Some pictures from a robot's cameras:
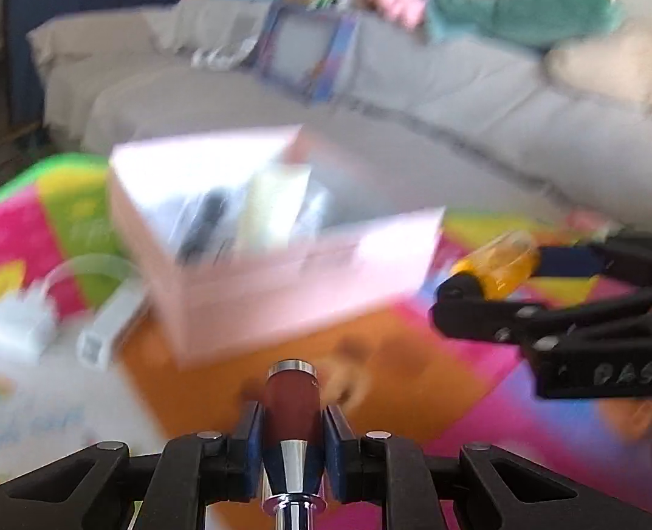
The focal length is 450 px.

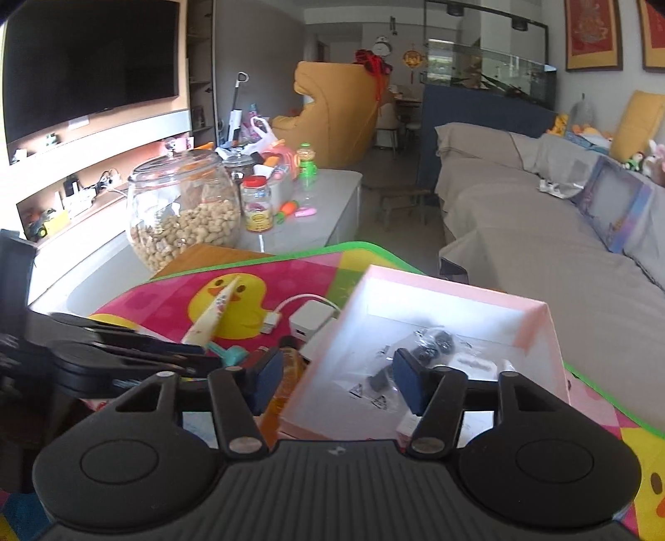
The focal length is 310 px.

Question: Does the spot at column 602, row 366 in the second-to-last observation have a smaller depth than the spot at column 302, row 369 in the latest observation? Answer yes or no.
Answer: Yes.

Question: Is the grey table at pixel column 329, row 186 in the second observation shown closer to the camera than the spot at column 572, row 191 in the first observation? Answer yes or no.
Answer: No.

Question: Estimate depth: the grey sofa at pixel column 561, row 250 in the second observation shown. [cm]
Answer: 69.2 cm.

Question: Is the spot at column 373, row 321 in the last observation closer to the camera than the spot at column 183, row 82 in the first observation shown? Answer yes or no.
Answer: Yes.

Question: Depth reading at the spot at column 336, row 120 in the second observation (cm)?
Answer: 178.0 cm.

